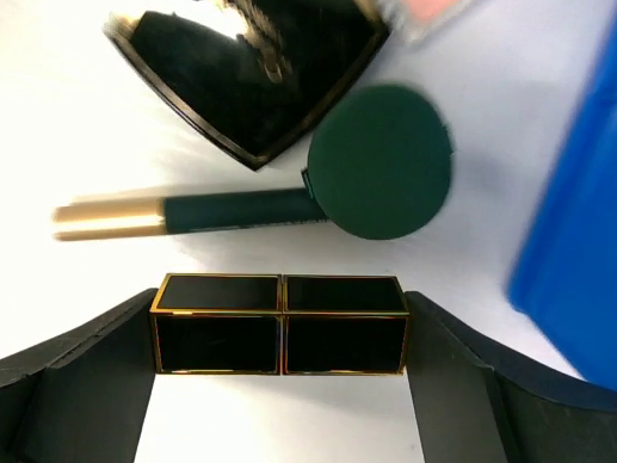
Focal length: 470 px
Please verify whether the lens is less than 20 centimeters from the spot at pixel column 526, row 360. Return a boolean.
true
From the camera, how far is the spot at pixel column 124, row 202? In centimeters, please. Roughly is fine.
17 centimeters
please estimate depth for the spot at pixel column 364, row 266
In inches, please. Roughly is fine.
7 inches
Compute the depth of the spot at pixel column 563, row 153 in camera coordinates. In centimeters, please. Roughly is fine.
17 centimeters
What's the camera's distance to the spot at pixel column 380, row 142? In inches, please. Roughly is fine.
6 inches
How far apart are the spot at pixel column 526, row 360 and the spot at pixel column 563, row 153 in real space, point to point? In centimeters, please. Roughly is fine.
11 centimeters
